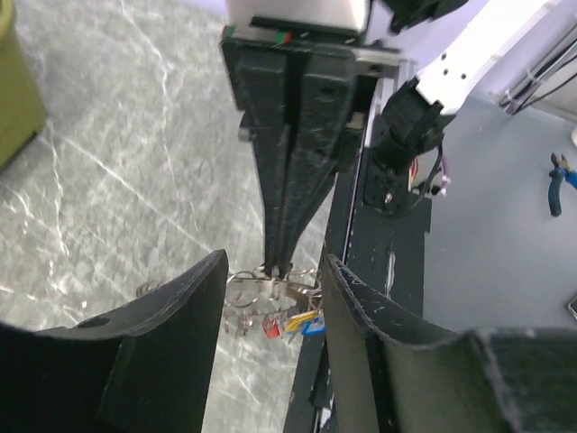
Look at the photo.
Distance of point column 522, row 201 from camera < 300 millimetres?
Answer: No.
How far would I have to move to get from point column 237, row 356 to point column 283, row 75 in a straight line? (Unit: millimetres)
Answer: roughly 343 millimetres
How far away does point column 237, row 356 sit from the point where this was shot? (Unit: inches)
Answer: Point column 237, row 356 sits about 16.0 inches away.
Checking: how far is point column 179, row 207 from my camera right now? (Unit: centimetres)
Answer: Depth: 48.0 centimetres.
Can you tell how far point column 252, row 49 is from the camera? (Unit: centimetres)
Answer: It's 15.0 centimetres away.
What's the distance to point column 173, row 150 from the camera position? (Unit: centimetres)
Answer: Maybe 52.2 centimetres.
